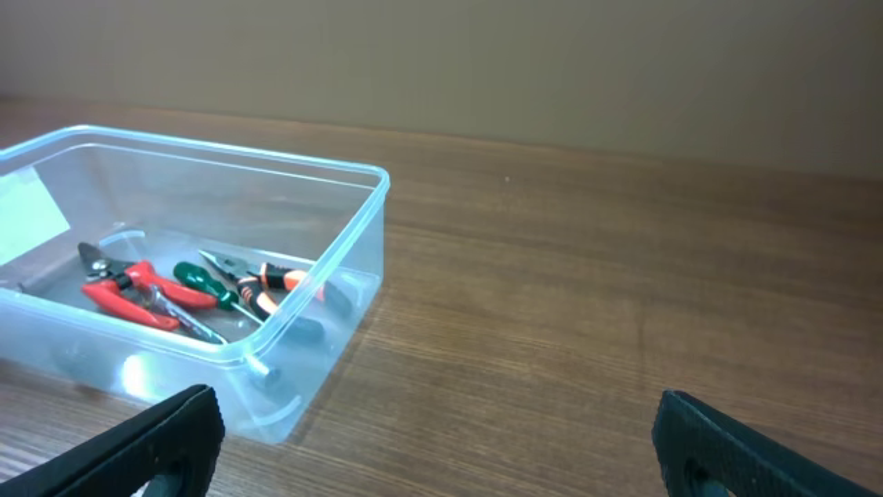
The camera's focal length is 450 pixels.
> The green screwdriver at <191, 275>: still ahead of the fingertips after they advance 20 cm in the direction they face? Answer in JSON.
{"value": true}
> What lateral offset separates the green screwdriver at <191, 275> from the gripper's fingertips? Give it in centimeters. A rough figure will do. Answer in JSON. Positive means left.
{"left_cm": 20}
